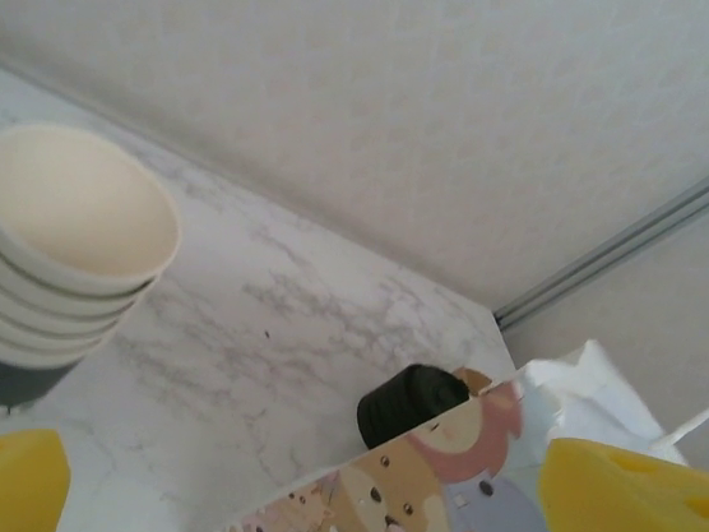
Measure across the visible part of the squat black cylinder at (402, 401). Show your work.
Real size ≈ 11.0 cm
Edges: (359, 424), (453, 375)
Size in the image = sqrt((453 - 359)^2 + (424 - 375)^2) = 106 px
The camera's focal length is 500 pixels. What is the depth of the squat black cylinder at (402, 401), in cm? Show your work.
Distance from the camera = focal length * real size / size in the image = 500 * 11.0 / 106 = 51.9 cm
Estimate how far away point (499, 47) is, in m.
0.54
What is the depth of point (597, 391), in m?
0.26
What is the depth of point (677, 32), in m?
0.55
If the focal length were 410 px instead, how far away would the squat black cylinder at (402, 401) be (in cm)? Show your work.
Distance from the camera = focal length * real size / size in the image = 410 * 11.0 / 106 = 42.5 cm
